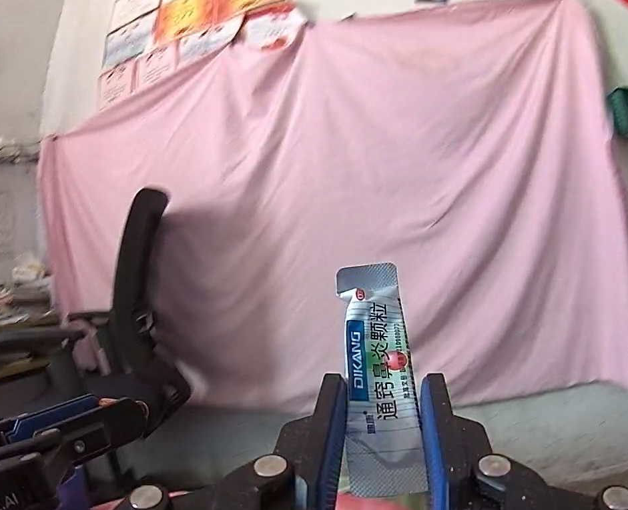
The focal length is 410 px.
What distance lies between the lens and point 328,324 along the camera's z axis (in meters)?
1.037

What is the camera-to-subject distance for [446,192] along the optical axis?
0.966m

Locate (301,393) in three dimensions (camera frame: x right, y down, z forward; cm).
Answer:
(-4.1, 36.9, 105.5)

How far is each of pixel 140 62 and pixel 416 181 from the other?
108.9 cm

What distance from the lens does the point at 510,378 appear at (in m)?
0.911

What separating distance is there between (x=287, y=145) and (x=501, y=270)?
645 millimetres

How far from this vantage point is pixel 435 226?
96.8 centimetres

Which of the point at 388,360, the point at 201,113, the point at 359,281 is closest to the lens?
the point at 388,360

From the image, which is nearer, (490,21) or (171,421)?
(490,21)

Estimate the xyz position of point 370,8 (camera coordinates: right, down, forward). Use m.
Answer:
(0.137, -0.741, 1.058)

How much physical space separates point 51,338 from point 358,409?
2.635ft

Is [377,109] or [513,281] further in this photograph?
[377,109]

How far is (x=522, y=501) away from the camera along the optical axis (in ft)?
0.182

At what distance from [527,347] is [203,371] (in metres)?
0.895

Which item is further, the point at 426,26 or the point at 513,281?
the point at 426,26

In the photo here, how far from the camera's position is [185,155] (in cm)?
117.0

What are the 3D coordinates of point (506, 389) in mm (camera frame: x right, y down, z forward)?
(482, 339, 914)

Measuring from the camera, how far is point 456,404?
94.8 cm

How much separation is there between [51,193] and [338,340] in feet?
3.764

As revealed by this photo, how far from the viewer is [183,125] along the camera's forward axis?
1177 mm

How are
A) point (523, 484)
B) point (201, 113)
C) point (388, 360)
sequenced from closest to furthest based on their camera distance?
1. point (523, 484)
2. point (388, 360)
3. point (201, 113)

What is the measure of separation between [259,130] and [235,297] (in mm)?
467

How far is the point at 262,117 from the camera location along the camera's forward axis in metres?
1.124
